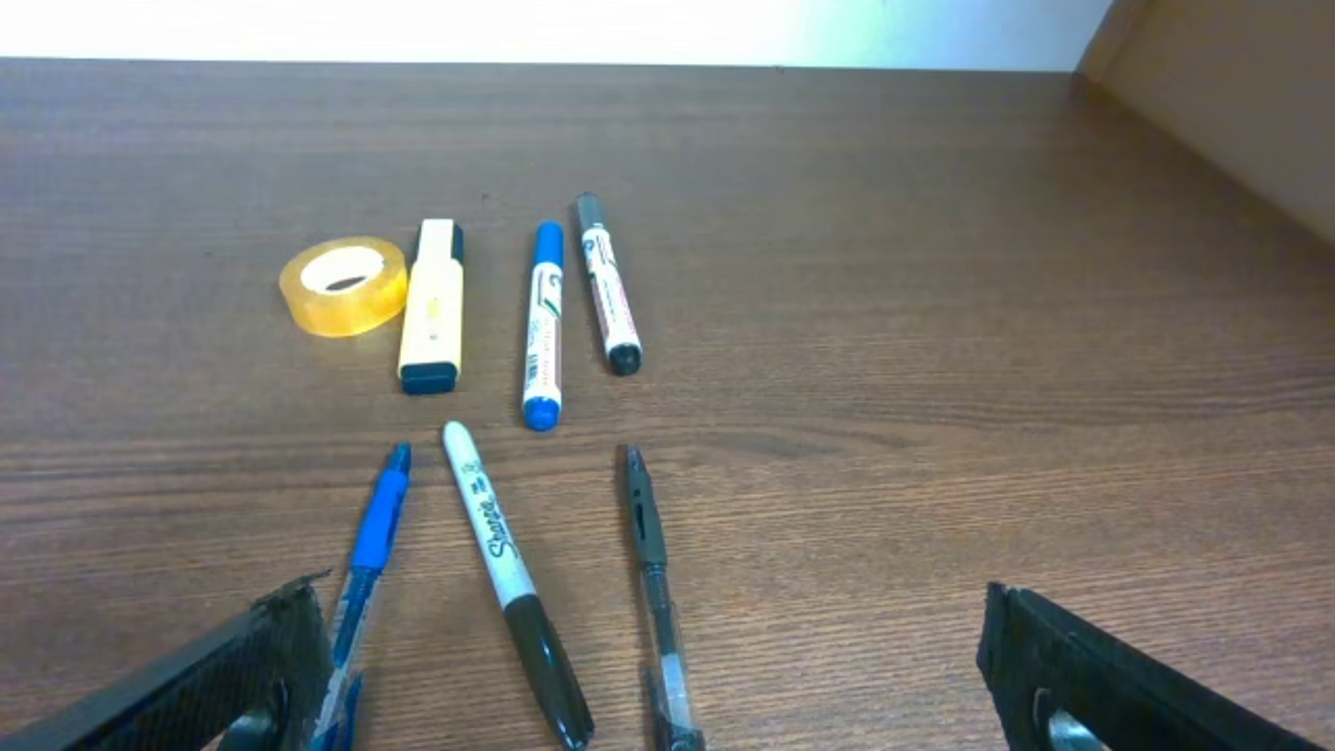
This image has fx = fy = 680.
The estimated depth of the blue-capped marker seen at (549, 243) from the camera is 14.2 in.
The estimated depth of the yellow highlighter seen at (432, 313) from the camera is 12.2 in.
